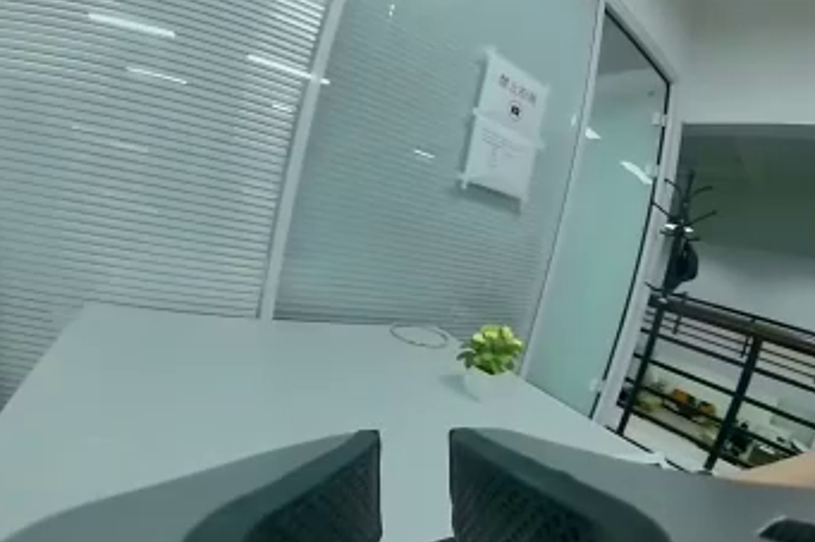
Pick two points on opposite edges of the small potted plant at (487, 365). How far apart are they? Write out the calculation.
Physical span ≈ 14.2 cm
Edge pixels: (467, 386), (516, 337)
Span in pixels = √((516 − 467)² + (386 − 337)²) = 69 px
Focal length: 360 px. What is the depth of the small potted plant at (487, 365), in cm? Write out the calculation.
Depth = focal length × physical span ÷ span in pixels = 360 × 14.2 ÷ 69 = 74.1 cm
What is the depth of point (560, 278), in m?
1.564
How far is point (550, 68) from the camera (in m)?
1.245
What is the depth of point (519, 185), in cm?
126.3
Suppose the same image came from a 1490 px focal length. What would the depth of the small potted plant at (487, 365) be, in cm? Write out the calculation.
Depth = focal length × physical span ÷ span in pixels = 1490 × 14.2 ÷ 69 = 306.6 cm
